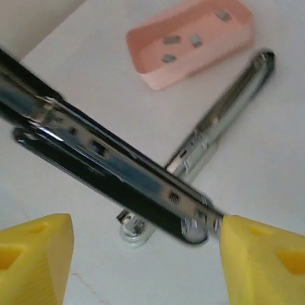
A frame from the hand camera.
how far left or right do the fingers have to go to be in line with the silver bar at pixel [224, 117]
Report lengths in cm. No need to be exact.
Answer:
right 9 cm
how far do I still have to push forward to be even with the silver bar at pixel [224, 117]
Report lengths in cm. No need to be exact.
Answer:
approx. 25 cm
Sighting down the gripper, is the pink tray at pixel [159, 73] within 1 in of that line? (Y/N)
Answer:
N
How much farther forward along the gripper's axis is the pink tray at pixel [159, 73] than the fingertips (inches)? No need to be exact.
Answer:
approx. 13 in
